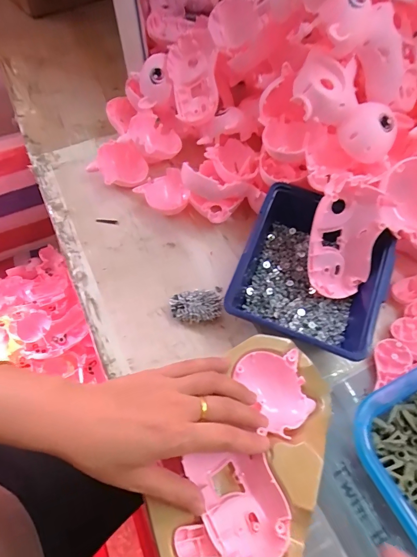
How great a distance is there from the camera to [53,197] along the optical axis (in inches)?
18.73

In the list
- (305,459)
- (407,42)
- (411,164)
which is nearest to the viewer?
(305,459)

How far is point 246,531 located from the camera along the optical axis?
266 millimetres

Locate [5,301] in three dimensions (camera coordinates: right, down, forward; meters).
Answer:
(-0.460, 0.053, 0.779)

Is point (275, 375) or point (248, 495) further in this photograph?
point (275, 375)

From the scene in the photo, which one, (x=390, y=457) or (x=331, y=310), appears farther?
(x=331, y=310)

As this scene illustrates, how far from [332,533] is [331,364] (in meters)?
0.15

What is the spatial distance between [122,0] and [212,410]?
50.3 centimetres

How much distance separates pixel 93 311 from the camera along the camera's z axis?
391mm

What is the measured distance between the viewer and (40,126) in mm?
553

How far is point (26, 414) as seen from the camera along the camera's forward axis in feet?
0.79

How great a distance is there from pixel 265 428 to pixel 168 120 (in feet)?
1.40

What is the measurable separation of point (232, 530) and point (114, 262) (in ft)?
0.98

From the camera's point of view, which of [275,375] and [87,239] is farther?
[87,239]

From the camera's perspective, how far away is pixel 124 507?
1.539 feet

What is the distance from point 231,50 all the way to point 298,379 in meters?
0.38

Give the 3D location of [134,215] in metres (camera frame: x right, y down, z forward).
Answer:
(-0.099, -0.084, 0.459)

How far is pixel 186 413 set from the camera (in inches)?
10.06

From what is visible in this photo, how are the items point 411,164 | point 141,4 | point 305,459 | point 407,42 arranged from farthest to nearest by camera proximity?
point 141,4
point 407,42
point 411,164
point 305,459

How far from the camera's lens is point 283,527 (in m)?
0.26

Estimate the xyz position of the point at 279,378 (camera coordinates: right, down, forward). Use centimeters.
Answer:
(6.6, 9.3, 31.9)

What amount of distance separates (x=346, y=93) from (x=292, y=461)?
0.34m

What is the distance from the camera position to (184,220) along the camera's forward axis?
46.0 centimetres
